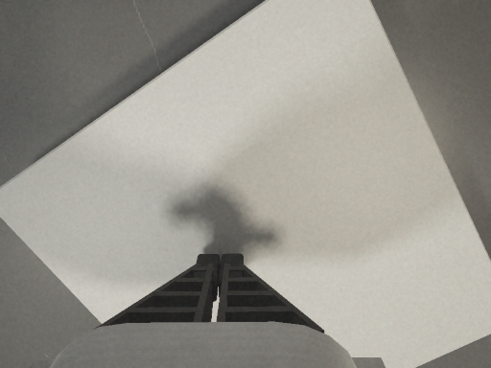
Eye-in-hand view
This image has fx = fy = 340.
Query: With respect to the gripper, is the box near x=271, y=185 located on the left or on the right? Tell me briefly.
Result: My answer: right.
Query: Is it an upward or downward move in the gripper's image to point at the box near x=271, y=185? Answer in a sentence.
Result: That's a move up.
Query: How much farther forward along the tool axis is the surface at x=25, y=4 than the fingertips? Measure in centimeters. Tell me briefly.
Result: Approx. 3.3 cm.
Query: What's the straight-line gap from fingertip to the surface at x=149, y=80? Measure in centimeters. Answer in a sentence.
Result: The fingertips are 8.4 cm from the surface at x=149, y=80.
